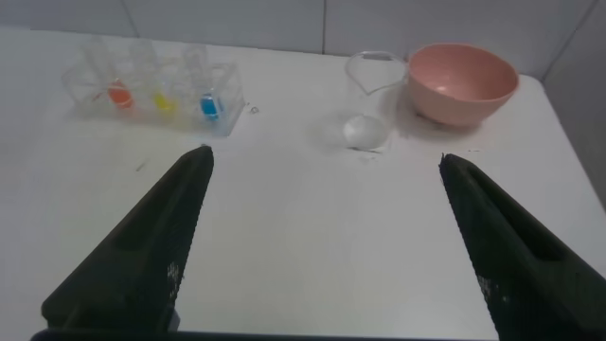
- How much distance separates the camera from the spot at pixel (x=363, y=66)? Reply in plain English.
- From the lens, the spot at pixel (x=363, y=66) is about 569 millimetres away.
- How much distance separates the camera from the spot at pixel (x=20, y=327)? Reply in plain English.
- From the lens, the spot at pixel (x=20, y=327) is about 291 millimetres away.
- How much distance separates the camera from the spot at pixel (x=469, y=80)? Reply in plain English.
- From the lens, the spot at pixel (x=469, y=80) is about 481 millimetres away.
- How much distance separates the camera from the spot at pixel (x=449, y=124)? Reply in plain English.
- From the lens, the spot at pixel (x=449, y=124) is about 462 millimetres away.
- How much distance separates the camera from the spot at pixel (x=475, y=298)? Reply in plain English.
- From the lens, the spot at pixel (x=475, y=298) is about 302 millimetres away.
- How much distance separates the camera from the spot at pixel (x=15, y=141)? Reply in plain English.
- From the lens, the spot at pixel (x=15, y=141) is about 455 millimetres away.
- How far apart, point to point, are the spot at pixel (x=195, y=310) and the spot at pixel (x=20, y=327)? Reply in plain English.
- The distance from the spot at pixel (x=195, y=310) to the spot at pixel (x=20, y=327) is 165 millimetres.
